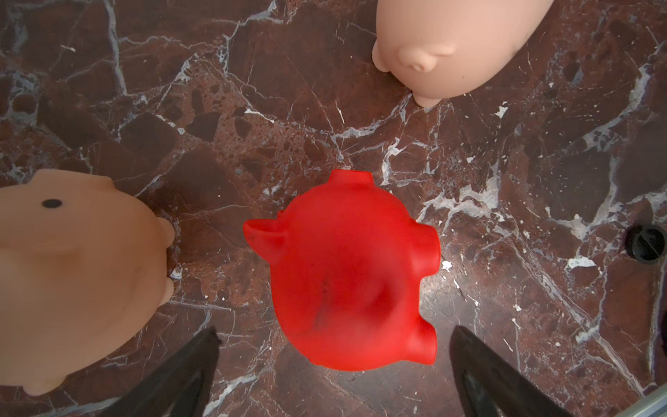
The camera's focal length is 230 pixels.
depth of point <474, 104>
21.5 centimetres
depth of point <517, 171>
22.0 centimetres
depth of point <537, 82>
21.6 centimetres
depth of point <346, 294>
11.5 centimetres
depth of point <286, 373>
22.2 centimetres
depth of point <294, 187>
21.3 centimetres
